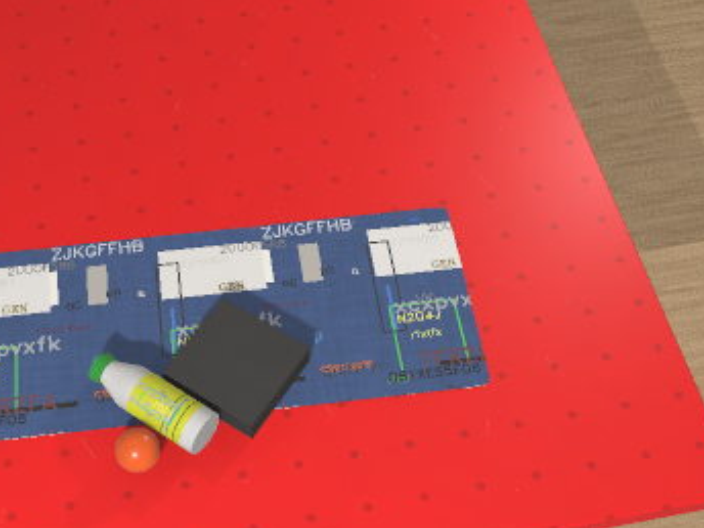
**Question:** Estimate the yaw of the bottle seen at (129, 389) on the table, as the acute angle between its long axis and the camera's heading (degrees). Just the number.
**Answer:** 63

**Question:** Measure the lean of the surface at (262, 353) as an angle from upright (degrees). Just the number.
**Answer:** 90

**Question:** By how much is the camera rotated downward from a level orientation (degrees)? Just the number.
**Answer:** 56

